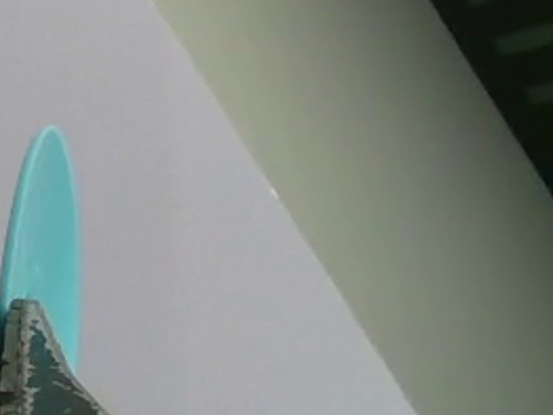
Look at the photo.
<question>What's the range from the camera to the spot at pixel (385, 184)?</question>
<answer>8.8 feet</answer>
<question>I need to know: is the spot at pixel (255, 7) over 20 feet from the camera?</question>
<answer>no</answer>
<question>Depth ordering question: the spot at pixel (419, 211) in front of the spot at pixel (26, 70) relative to the camera?</question>
<answer>no</answer>
<question>Guess how far the spot at pixel (511, 291) is from the lens.</question>
<answer>9.2 feet</answer>
<question>Depth of the spot at pixel (404, 142) from the viewer?</question>
<answer>9.0 feet</answer>
<question>Depth estimate for the spot at pixel (400, 255), please.</question>
<answer>8.8 feet</answer>
